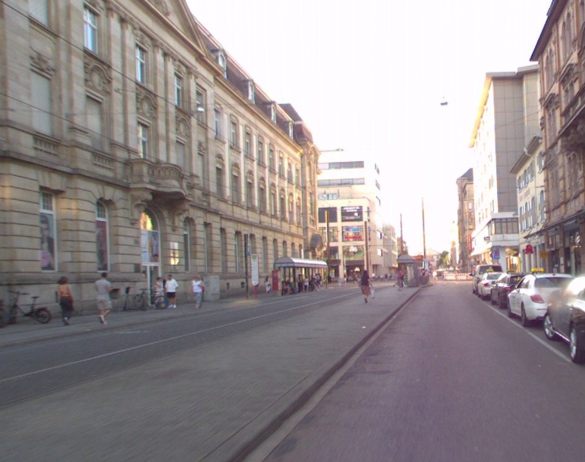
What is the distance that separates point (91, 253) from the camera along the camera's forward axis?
2742cm

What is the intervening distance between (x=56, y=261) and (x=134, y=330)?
366 inches

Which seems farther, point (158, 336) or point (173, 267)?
point (173, 267)

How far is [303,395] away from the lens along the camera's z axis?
6.40 metres

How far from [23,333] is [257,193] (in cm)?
3504

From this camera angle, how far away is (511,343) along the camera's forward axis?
33.8 ft

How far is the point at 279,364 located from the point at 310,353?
1.12 m

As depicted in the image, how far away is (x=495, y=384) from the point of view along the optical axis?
667cm

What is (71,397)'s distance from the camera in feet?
23.3

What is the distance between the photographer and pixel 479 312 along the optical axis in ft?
60.3

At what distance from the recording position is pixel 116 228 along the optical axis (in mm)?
29491

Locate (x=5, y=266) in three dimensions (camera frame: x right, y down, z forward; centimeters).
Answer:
(-1024, 145, 2335)

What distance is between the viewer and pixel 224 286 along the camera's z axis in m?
41.4

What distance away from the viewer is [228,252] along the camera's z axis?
44929mm

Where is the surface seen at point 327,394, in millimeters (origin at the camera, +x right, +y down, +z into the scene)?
(495, 2114, 6908)

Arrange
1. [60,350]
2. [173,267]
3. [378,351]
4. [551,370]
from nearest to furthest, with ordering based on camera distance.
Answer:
[551,370] → [378,351] → [60,350] → [173,267]

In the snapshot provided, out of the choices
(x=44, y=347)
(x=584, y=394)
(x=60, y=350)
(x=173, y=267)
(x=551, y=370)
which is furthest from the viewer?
(x=173, y=267)

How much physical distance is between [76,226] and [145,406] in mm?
21911

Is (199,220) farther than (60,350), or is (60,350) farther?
(199,220)

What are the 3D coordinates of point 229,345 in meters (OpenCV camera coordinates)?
(-1.16, 2.33, 11.35)

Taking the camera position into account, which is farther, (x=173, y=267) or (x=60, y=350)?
(x=173, y=267)

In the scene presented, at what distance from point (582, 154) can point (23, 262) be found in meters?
24.2

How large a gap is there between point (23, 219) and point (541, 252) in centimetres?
2655
